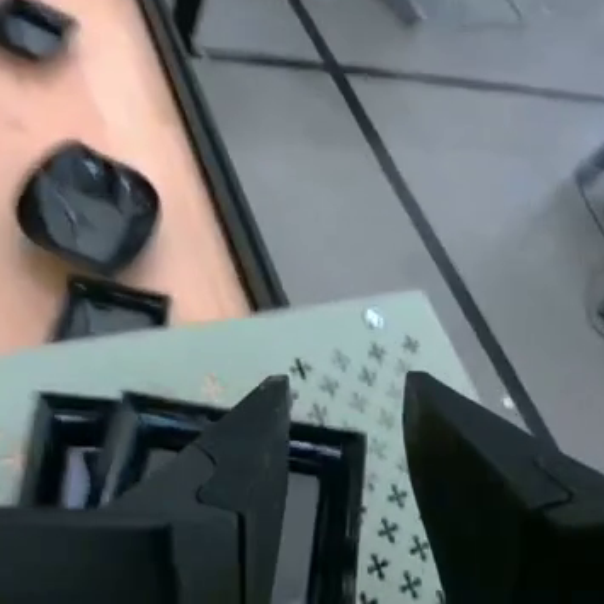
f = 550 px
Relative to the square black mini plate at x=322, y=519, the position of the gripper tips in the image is higher.
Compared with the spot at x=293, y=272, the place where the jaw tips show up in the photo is lower.
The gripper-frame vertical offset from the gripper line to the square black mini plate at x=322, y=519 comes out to 4.1 centimeters down.
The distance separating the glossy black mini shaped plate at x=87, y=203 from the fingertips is 28.9 centimeters.
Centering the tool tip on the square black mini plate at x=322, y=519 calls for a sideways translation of 0.2 centimeters to the left.
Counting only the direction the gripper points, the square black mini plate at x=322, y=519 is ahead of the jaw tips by 1.1 centimeters.
